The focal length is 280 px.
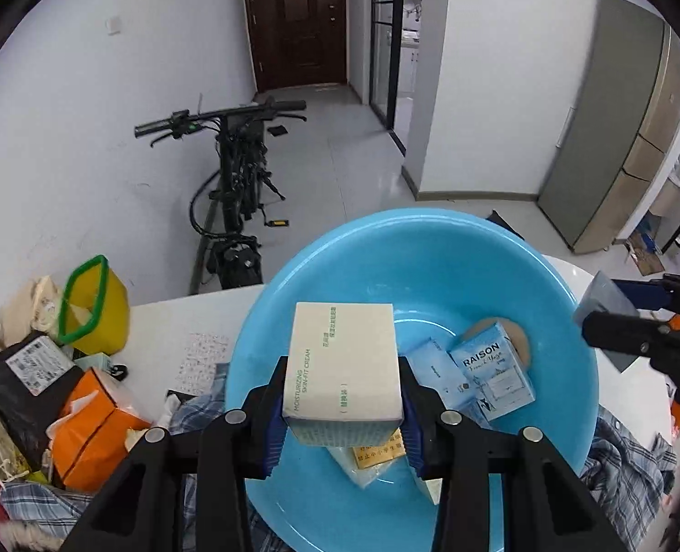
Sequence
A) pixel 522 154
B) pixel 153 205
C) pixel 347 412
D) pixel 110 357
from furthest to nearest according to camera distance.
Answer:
pixel 522 154, pixel 153 205, pixel 110 357, pixel 347 412

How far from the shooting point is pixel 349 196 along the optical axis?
167.5 centimetres

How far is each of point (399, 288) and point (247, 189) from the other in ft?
3.754

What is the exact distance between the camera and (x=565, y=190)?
1325 millimetres

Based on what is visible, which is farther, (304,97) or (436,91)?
(304,97)

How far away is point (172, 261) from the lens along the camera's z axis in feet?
3.499

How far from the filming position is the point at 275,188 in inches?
63.70

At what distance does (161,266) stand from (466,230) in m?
1.124

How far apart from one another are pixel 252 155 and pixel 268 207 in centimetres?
47.5

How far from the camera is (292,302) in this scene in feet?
0.669

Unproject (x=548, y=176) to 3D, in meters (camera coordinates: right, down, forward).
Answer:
(1.466, -0.735, 1.495)

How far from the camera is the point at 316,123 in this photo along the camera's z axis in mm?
2397

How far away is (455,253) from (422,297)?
68 mm

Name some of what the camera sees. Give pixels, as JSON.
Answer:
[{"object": "bucket", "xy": [99, 303]}, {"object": "bike", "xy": [234, 184]}]

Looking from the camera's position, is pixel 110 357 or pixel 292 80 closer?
pixel 110 357

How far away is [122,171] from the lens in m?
0.701

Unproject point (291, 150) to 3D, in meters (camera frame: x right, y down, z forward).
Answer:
(-0.384, -1.006, 2.065)

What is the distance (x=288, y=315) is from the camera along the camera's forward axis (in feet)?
0.665
